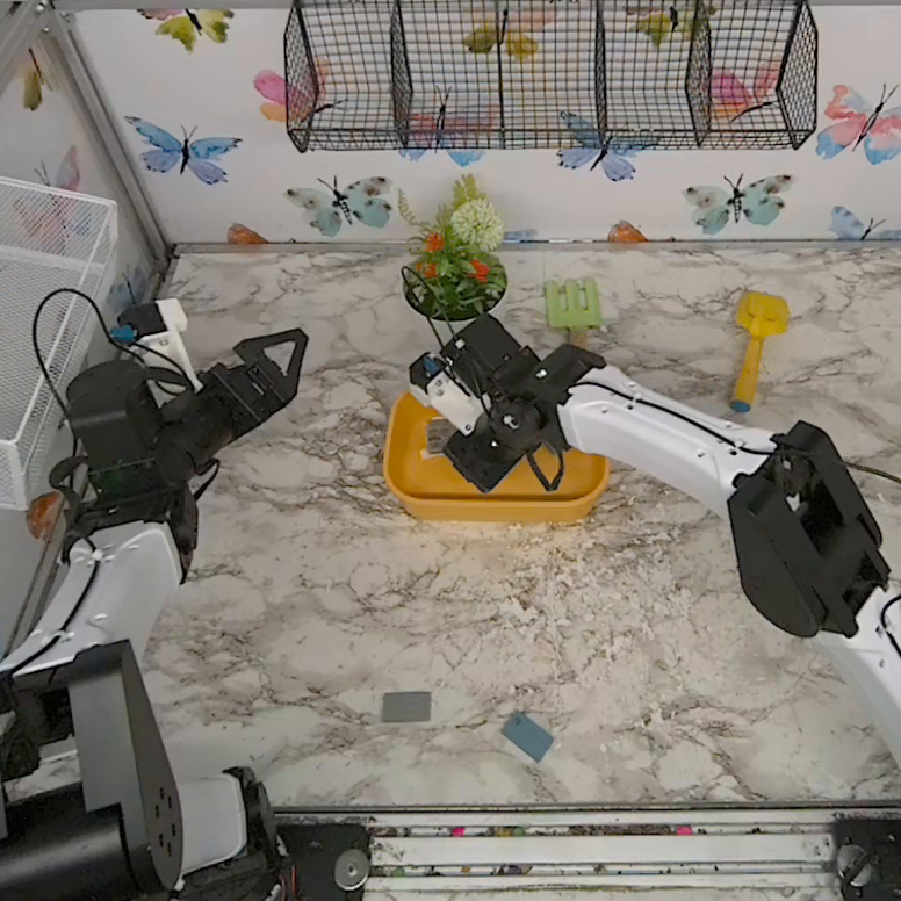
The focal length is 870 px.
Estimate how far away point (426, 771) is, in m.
0.811
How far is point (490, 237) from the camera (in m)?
1.039
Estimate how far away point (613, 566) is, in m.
0.938
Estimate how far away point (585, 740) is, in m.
0.828
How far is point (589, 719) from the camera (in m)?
0.842
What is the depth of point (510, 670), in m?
0.869
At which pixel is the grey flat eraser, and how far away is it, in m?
(399, 705), 0.852 m
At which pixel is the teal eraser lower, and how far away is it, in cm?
(520, 728), 83.0 cm
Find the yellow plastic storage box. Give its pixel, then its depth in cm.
(429, 487), 99.6 cm
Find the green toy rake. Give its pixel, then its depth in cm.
(576, 307), 117.1 cm
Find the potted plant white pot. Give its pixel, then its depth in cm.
(455, 268), 98.3 cm
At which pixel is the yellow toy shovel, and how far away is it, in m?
(762, 317), 1.125 m
